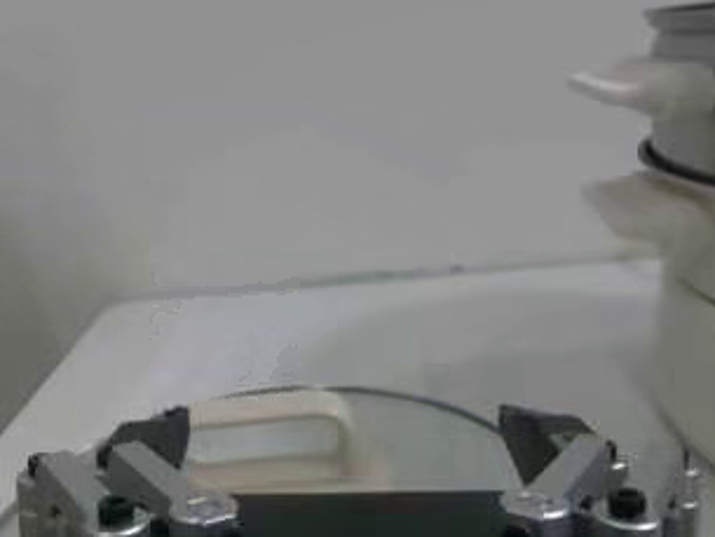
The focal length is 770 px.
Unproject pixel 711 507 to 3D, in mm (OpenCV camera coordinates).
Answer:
(161, 109, 366)

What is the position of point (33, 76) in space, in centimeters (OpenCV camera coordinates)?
(-28.5, -16.9, 65.3)

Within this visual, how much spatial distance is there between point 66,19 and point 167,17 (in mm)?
88

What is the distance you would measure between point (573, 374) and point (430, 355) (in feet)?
0.321

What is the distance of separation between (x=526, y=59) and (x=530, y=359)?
273 millimetres

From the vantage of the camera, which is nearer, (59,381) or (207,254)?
(59,381)

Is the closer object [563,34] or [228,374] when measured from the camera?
[228,374]

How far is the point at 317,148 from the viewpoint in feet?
2.229

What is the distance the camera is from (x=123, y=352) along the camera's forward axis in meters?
0.594

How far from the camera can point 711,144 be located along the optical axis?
338 millimetres

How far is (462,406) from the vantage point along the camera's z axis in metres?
0.476

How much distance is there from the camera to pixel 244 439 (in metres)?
0.444

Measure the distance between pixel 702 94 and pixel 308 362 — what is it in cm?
32.2

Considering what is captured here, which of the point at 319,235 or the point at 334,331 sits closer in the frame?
the point at 334,331

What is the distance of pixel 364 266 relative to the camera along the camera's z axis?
714 millimetres

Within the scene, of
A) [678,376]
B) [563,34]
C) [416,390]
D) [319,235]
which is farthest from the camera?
[319,235]

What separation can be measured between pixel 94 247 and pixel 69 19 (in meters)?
0.204

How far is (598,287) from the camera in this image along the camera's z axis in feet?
2.130

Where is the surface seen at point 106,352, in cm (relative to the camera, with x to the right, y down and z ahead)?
(-19.8, 6.6, 59.6)

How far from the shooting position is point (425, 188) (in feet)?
2.273

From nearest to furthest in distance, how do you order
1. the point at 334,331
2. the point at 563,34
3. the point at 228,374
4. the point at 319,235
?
the point at 228,374 < the point at 334,331 < the point at 563,34 < the point at 319,235

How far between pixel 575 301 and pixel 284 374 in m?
0.245

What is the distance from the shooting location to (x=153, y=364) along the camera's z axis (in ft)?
1.868
